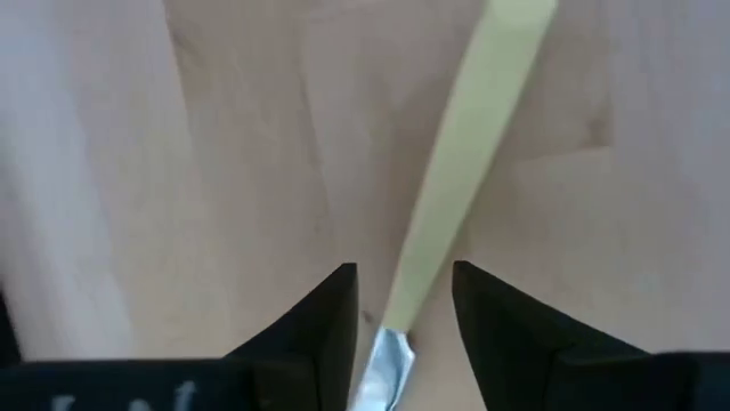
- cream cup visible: no
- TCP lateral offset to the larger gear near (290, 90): not found
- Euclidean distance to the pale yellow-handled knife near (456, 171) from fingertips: 1.3 inches
